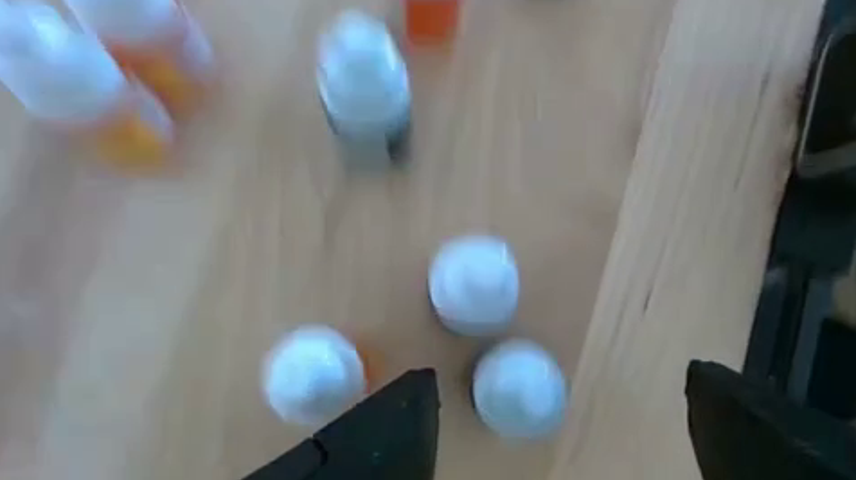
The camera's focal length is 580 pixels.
### The white cap at pixel x=473, y=274 won't move. To reach it, does the small bottle at pixel x=51, y=62 go up or down in the image?
Down

### In image coordinates, is the end effector's position left of the orange bottle at pixel x=437, y=4?
No

### With the gripper fixed, is moving the small bottle at pixel x=51, y=62 to the right what it would take to align them?
Yes

### Should the gripper move right or left so that it ends up farther from the white cap at pixel x=473, y=274?
Right

### Which way in the image, up or down, should the robot move the orange bottle at pixel x=437, y=4 to put it at the white cap at pixel x=473, y=274?
Down

### Would the fingertips undershoot the level of the orange bottle at pixel x=437, y=4 were the gripper moved 41 millimetres forward along its axis?
Yes

